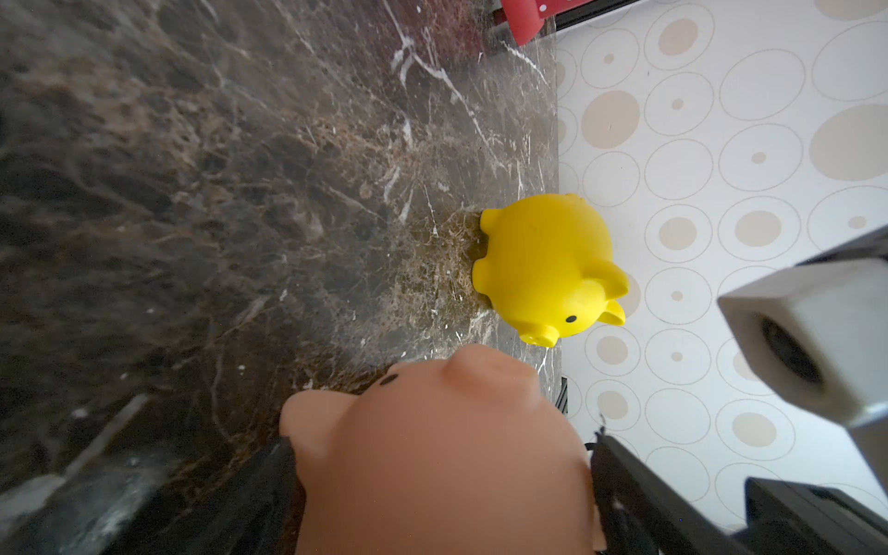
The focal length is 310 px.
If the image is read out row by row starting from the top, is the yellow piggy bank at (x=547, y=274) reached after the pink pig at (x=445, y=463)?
No.
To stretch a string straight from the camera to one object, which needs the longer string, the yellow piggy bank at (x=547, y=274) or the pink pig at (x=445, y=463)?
The yellow piggy bank.
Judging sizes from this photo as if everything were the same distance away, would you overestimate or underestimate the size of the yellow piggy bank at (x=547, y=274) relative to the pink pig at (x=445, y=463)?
Underestimate.
